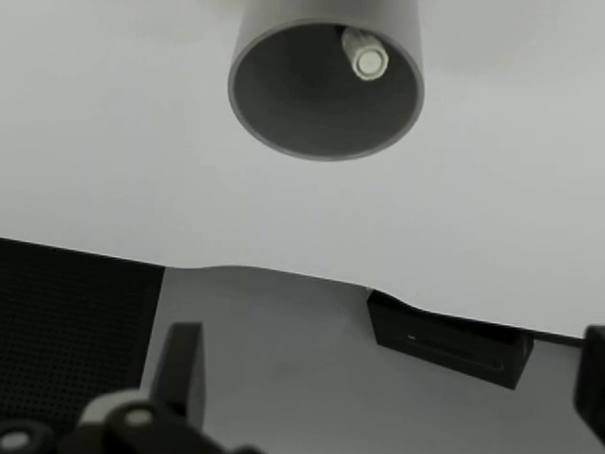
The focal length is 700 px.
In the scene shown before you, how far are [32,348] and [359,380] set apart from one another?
1.511 feet

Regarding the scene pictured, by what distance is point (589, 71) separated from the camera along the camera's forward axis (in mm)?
451

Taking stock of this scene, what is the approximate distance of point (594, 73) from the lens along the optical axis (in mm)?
450

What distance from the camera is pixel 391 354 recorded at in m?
1.048

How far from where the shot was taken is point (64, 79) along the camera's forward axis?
486mm

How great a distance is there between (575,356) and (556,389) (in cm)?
6.7

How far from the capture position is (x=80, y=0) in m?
0.429

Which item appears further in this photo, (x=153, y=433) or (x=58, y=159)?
(x=58, y=159)

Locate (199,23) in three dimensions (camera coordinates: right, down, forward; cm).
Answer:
(-6.4, -12.6, 43.9)

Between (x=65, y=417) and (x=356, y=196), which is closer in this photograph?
(x=356, y=196)

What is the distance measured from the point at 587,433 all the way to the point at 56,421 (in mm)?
763

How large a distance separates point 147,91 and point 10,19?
0.319ft

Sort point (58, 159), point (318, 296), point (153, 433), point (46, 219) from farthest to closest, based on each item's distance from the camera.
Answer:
1. point (318, 296)
2. point (46, 219)
3. point (58, 159)
4. point (153, 433)

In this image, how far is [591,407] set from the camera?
0.513ft

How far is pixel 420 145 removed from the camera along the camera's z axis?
1.705ft

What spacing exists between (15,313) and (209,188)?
0.494m

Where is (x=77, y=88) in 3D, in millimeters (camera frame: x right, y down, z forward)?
(-158, -97, 492)

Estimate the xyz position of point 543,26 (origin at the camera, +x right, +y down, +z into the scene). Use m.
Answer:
(0.139, -0.116, 0.424)

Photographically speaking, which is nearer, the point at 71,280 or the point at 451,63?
the point at 451,63

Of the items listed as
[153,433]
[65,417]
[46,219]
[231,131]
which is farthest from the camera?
[65,417]

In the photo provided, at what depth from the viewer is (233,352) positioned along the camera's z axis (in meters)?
0.997

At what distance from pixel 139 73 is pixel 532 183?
30.3 centimetres

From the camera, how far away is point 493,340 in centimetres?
91.3
